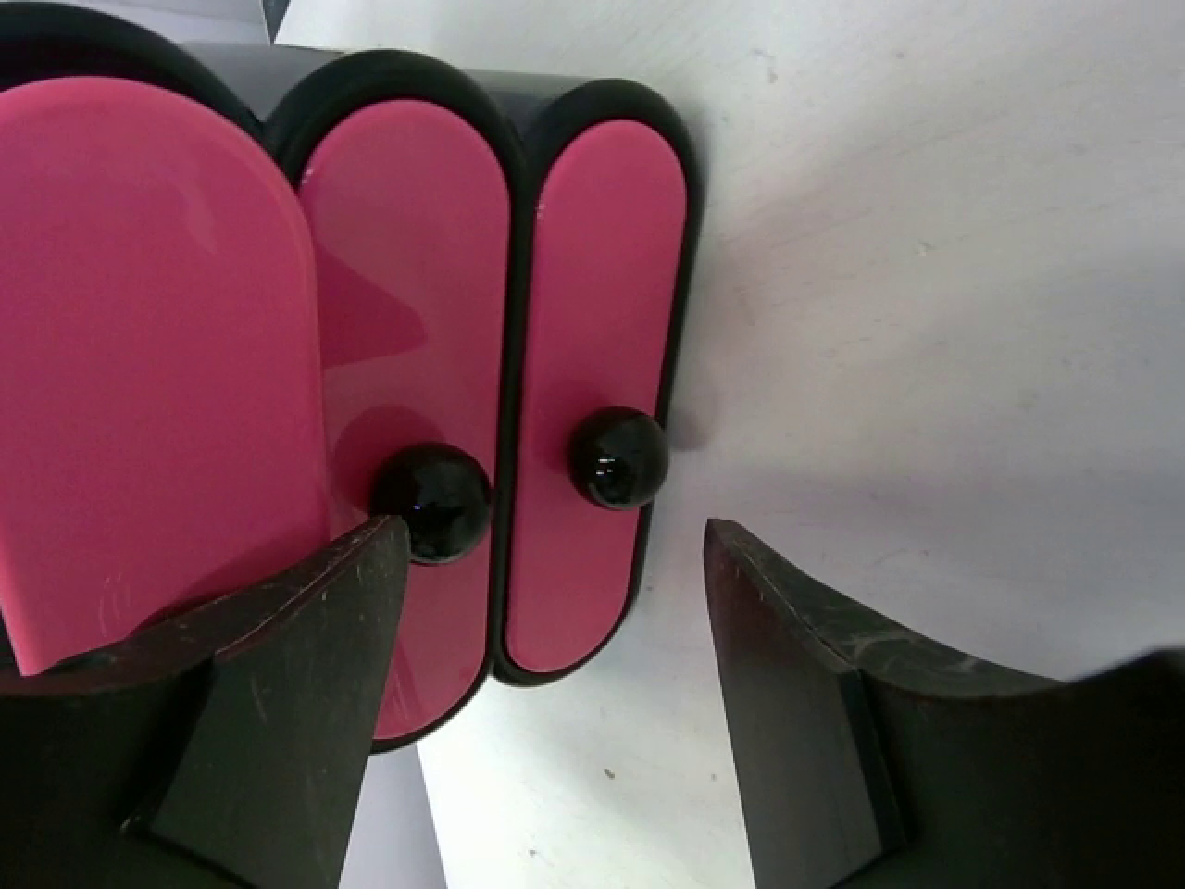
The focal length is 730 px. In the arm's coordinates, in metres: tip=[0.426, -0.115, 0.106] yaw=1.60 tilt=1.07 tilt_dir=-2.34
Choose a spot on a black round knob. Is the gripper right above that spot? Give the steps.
Black round knob: pixel (434, 486)
Where the gripper would land: (809, 473)
Error right in the picture ~ -0.042 m
Error up in the picture ~ 0.001 m
Picture right, in the arm's axes = (cos(yaw), sin(yaw)) = (cos(1.60), sin(1.60)) = (-0.029, 1.000)
Picture up, in the arm's axes = (-sin(yaw), cos(yaw)) = (-1.000, -0.029)
Move = error right * picture right + error up * picture up = -0.042 * (-0.029, 1.000) + 0.001 * (-1.000, -0.029) = (0.000, -0.042) m
New position = tip + move = (0.426, -0.115) + (0.000, -0.042) = (0.426, -0.157) m
Distance to move = sqrt(0.000**2 + (-0.042)**2) = 0.042 m
Lined up (within 0.02 m)? 0.042 >= 0.02, so no
